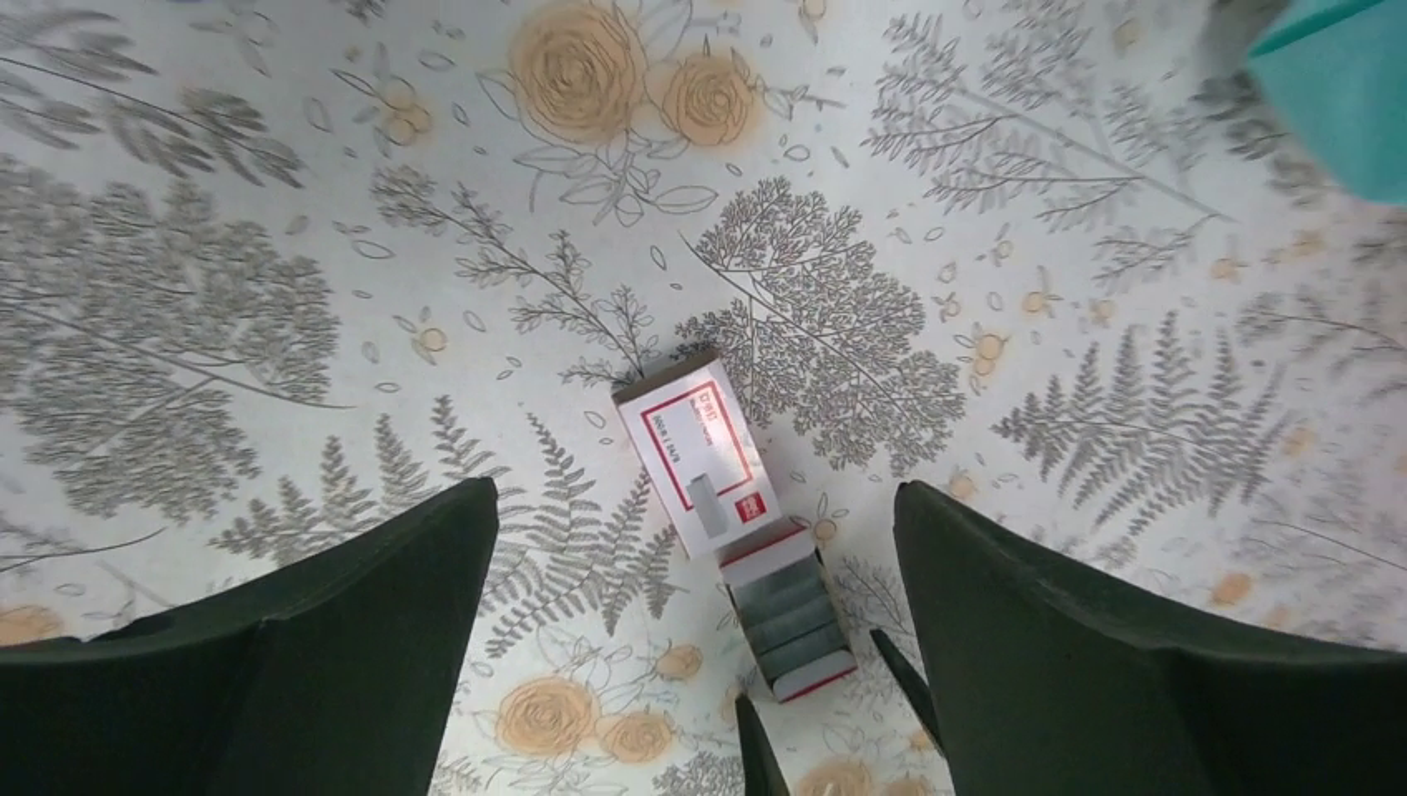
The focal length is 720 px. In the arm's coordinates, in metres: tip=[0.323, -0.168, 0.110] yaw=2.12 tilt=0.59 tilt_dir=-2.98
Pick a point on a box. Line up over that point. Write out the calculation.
Box: at (681, 413)
Where the gripper would land: (624, 364)
Offset right in the image ≈ 0.017 m
Offset up in the image ≈ -0.014 m
Image right, in the arm's axes = (cos(yaw), sin(yaw)) = (cos(2.12), sin(2.12)) = (-0.522, 0.853)
Image up, in the arm's axes = (-sin(yaw), cos(yaw)) = (-0.853, -0.522)
Move = offset right × image right + offset up × image up = 0.017 × (-0.522, 0.853) + (-0.014) × (-0.853, -0.522) = (0.003, 0.022) m
Target = tip + move = (0.323, -0.168) + (0.003, 0.022) = (0.326, -0.146) m
Distance to move = √(0.003² + 0.022²) = 0.022 m
Already lined up (within 0.02 m)? 0.022 ≥ 0.02, so no
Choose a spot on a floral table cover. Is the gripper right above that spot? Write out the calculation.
Floral table cover: at (384, 216)
Where the gripper would land: (624, 364)
Offset right in the image ≈ -0.070 m
Offset up in the image ≈ 0.050 m
Image right, in the arm's axes = (cos(yaw), sin(yaw)) = (cos(2.12), sin(2.12)) = (-0.522, 0.853)
Image up, in the arm's axes = (-sin(yaw), cos(yaw)) = (-0.853, -0.522)
Move = offset right × image right + offset up × image up = -0.070 × (-0.522, 0.853) + 0.050 × (-0.853, -0.522) = (-0.006, -0.086) m
Target = tip + move = (0.323, -0.168) + (-0.006, -0.086) = (0.317, -0.254) m
Distance to move = √((-0.006)² + (-0.086)²) = 0.086 m
Lined up (within 0.02 m)? 0.086 ≥ 0.02, so no
